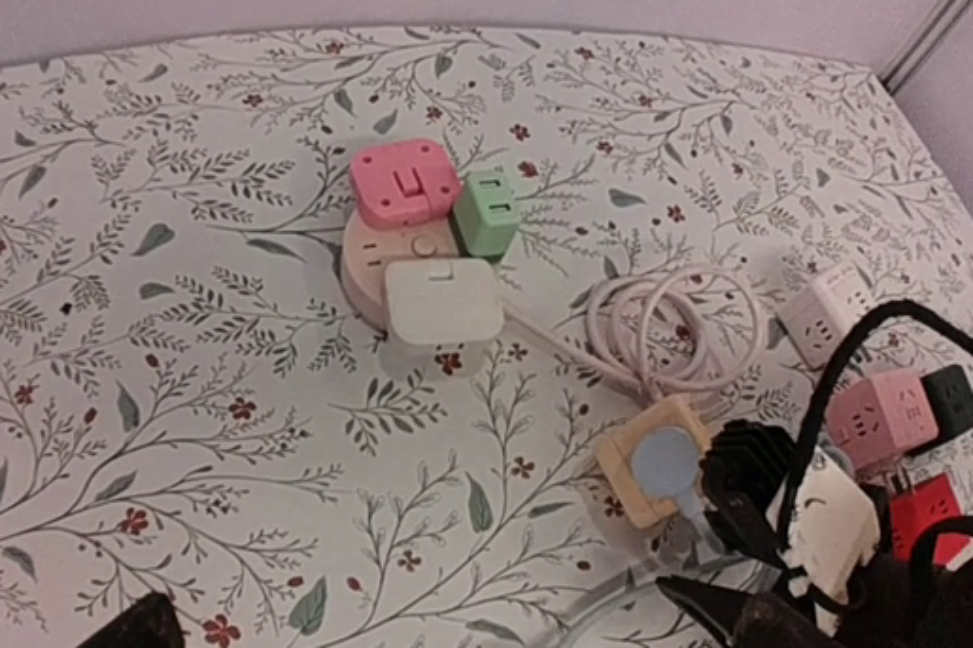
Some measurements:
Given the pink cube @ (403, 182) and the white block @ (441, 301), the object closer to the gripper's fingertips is the white block.
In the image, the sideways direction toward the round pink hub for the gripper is left.
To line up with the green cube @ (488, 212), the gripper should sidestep right.
